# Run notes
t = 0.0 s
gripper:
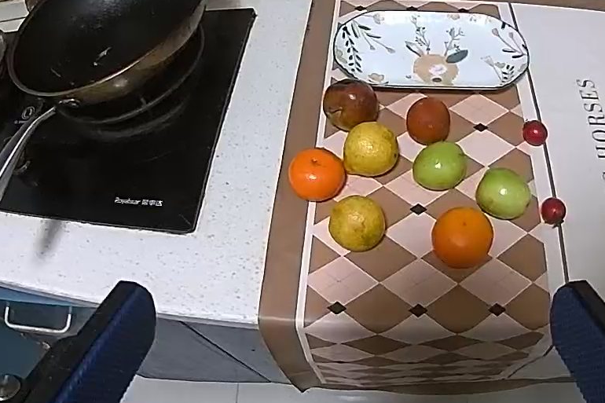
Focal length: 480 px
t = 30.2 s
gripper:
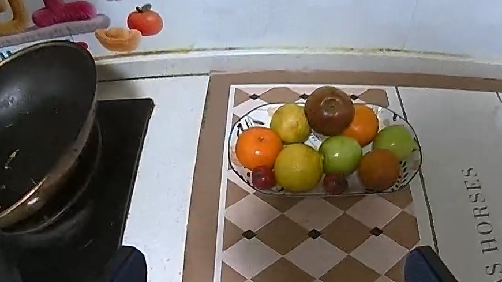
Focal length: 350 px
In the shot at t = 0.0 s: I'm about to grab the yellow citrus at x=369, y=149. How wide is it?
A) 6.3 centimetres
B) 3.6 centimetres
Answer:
A) 6.3 centimetres
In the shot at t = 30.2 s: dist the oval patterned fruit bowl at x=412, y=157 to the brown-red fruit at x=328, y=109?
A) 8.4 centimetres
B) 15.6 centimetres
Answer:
B) 15.6 centimetres
